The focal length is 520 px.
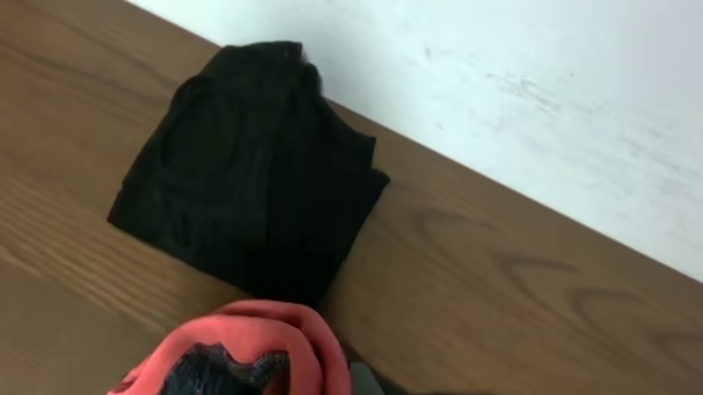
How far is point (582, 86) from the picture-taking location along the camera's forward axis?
0.522 metres

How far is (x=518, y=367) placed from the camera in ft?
1.835

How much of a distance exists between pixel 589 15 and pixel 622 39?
0.037 m

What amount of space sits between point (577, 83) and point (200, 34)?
446 millimetres

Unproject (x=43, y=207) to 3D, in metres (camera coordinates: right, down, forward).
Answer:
(-0.313, 0.010, 0.501)

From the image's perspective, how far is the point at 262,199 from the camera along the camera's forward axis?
0.485 meters

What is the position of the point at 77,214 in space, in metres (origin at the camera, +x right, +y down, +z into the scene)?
(-0.281, 0.017, 0.507)

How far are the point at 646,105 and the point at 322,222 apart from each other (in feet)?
1.082

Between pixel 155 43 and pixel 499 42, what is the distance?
409mm

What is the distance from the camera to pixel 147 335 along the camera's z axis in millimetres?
471

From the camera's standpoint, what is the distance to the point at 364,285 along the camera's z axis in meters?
0.556

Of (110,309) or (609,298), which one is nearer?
(110,309)

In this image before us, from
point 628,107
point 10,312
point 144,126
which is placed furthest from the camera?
point 144,126

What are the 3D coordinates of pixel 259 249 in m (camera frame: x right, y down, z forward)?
(-0.089, 0.050, 0.490)

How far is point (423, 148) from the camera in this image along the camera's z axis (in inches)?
26.21

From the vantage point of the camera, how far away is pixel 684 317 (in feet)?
2.123

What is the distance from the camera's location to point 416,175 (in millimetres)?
642

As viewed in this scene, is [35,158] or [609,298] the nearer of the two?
[35,158]

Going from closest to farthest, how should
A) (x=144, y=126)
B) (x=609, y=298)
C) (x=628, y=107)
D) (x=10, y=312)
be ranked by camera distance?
(x=10, y=312)
(x=628, y=107)
(x=144, y=126)
(x=609, y=298)

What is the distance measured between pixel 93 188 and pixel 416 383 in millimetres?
389

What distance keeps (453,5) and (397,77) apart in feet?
0.367

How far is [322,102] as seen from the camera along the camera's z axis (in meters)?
0.579

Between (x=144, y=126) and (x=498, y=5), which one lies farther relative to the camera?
(x=144, y=126)
